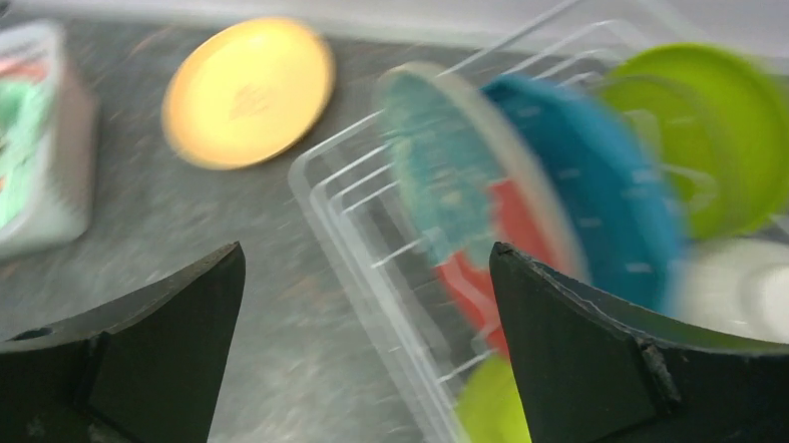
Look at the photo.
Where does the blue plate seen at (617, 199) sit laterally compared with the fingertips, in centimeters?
13 right
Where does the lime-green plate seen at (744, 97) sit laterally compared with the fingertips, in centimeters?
24 right
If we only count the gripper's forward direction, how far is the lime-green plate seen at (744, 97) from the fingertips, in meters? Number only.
0.14
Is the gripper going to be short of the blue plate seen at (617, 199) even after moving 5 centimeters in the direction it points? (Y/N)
Y.
